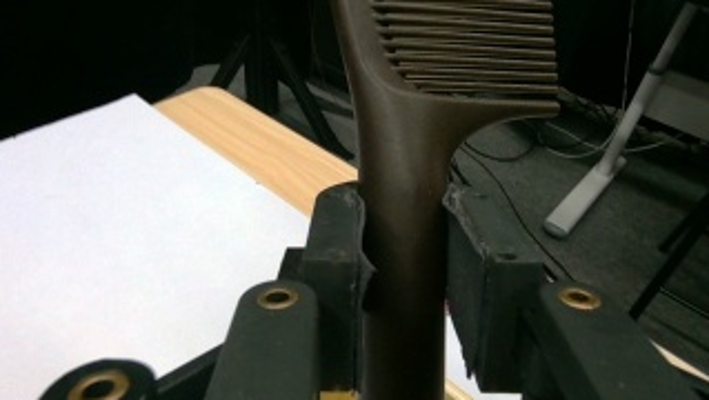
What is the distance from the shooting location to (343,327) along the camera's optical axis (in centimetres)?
7.5

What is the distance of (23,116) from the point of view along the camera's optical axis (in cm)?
74.4

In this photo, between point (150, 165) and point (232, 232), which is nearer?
point (232, 232)

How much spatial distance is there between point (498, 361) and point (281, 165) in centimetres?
41.6

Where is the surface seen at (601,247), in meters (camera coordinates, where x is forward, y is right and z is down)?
(1.298, 0.671, 0.130)

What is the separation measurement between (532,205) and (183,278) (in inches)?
50.09

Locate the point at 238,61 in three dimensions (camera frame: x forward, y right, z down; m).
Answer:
(1.386, -0.331, -0.399)

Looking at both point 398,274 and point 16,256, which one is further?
point 16,256

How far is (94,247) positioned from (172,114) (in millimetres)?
213

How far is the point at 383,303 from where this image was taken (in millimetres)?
91

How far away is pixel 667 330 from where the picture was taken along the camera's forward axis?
110.2 cm

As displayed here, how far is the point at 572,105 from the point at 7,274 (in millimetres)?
1832

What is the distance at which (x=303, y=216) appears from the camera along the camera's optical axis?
0.40 metres

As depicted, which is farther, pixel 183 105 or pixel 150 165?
pixel 183 105

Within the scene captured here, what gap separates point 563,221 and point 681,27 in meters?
0.56

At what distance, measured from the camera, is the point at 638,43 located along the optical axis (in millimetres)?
1410

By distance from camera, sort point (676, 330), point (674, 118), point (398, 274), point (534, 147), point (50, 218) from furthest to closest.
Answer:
point (534, 147), point (674, 118), point (676, 330), point (50, 218), point (398, 274)

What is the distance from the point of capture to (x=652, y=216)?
55.67 inches

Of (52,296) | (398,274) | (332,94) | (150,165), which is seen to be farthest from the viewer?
(332,94)

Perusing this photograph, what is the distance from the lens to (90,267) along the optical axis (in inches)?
13.45

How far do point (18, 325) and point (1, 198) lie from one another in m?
0.13

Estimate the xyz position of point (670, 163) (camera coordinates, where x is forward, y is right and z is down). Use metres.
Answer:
(1.625, 1.081, -0.125)

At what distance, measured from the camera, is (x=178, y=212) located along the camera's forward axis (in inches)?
15.35
